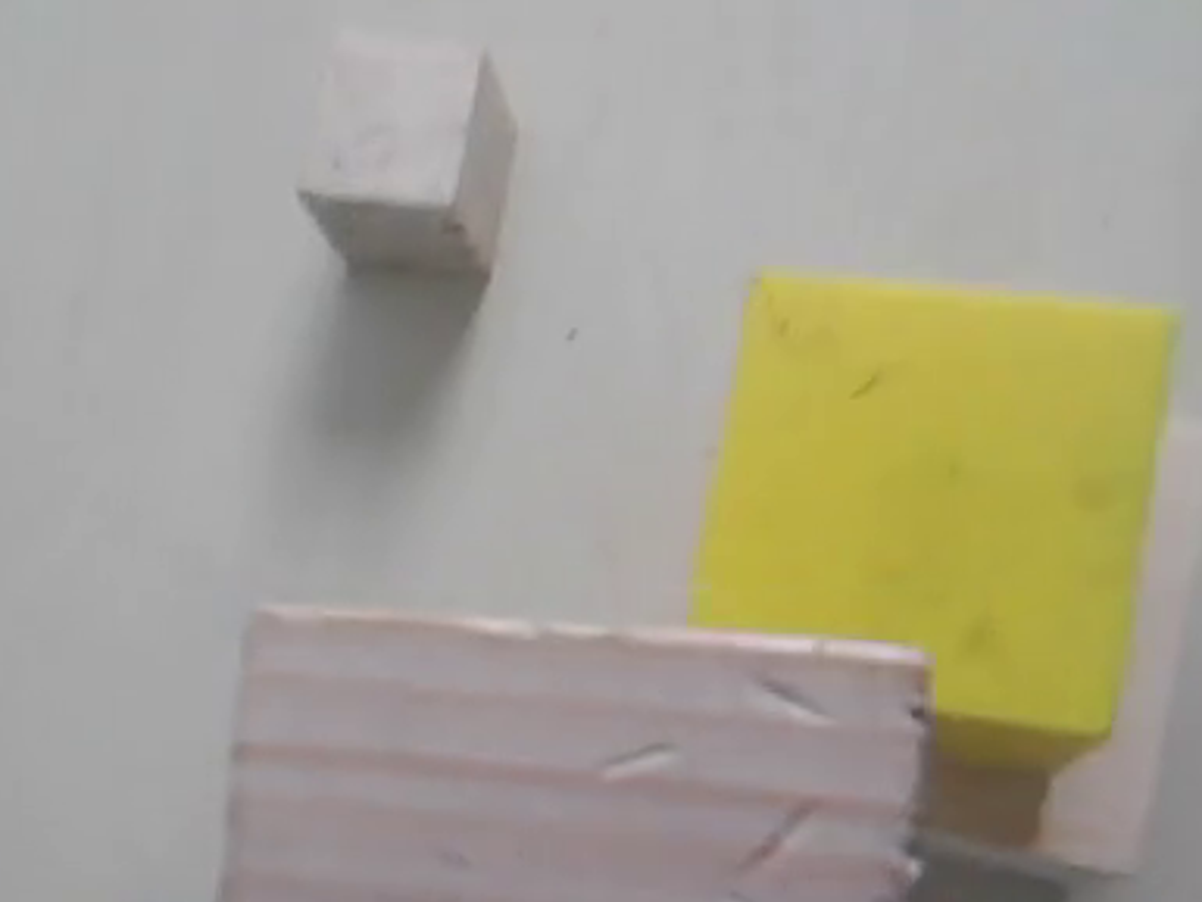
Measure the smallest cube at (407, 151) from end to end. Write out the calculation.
Physical size: about 5.3 cm
Endpoints: (396, 268), (419, 41)
Apparent size = sqrt((419 - 396)^2 + (268 - 41)^2) = 228 px
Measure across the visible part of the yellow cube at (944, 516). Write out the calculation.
Physical size: about 5.9 cm
Endpoints: (716, 482), (1142, 547)
Apparent size = sqrt((1142 - 716)^2 + (547 - 482)^2) = 431 px
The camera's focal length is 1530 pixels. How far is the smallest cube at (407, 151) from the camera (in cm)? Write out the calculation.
Depth = focal length * physical size / apparent size = 1530 * 5.3 / 228 = 35.6 cm
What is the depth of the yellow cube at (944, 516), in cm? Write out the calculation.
Depth = focal length * physical size / apparent size = 1530 * 5.9 / 431 = 20.9 cm
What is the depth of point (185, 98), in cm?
41.2
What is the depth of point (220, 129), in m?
0.409
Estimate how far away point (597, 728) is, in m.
0.103
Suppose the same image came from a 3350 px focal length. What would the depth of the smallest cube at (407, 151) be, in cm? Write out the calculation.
Depth = focal length * physical size / apparent size = 3350 * 5.3 / 228 = 77.9 cm
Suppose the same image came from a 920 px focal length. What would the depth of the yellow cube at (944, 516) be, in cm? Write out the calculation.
Depth = focal length * physical size / apparent size = 920 * 5.9 / 431 = 12.6 cm
